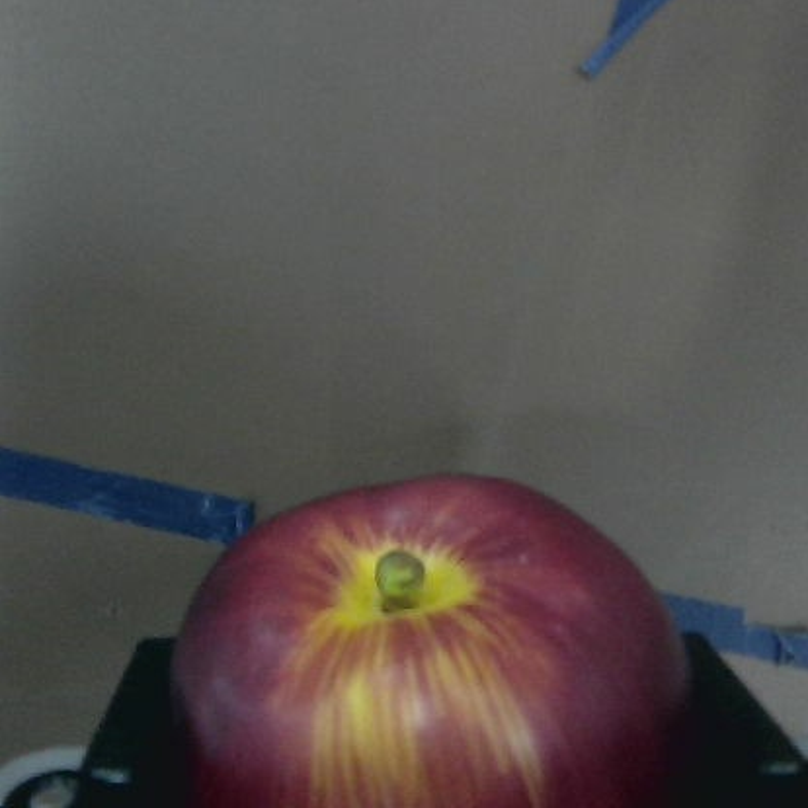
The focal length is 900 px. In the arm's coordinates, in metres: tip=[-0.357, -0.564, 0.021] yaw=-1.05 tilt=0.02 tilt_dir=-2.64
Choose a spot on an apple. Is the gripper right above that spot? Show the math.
Apple: at (434, 641)
Where the gripper would land: (409, 613)
Error right in the image ~ -0.002 m
Error up in the image ~ 0.027 m, after correcting for the viewing angle (in raw pixels, the point is below the landing spot)
Image right, in the arm's axes = (cos(yaw), sin(yaw)) = (cos(-1.05), sin(-1.05)) = (0.498, -0.867)
Image up, in the arm's axes = (-sin(yaw), cos(yaw)) = (0.867, 0.498)
Move = error right * image right + error up * image up = -0.002 * (0.498, -0.867) + 0.027 * (0.867, 0.498) = (0.022, 0.015) m
Target = tip + move = (-0.357, -0.564) + (0.022, 0.015) = (-0.335, -0.549) m
Length of the move = sqrt(0.022**2 + 0.015**2) = 0.027 m
Lined up (within 0.02 m)? 0.027 >= 0.02, so no
